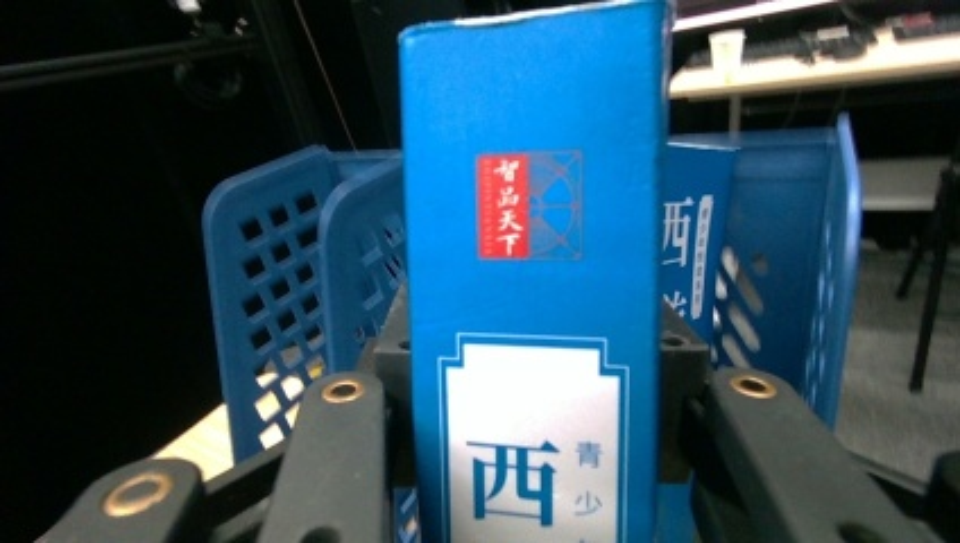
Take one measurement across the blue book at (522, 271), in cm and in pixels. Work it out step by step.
Real span ≈ 3.3 cm
Endpoints: (410, 271), (657, 271)
Apparent span = 657 - 410 = 247 px
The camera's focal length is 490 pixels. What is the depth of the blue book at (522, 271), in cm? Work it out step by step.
Distance = focal length × real span / apparent span = 490 × 3.3 / 247 = 6.5 cm
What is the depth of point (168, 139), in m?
1.237
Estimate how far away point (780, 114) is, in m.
1.605
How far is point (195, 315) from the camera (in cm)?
136.2
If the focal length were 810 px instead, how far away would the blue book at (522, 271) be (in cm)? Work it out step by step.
Distance = focal length × real span / apparent span = 810 × 3.3 / 247 = 10.8 cm
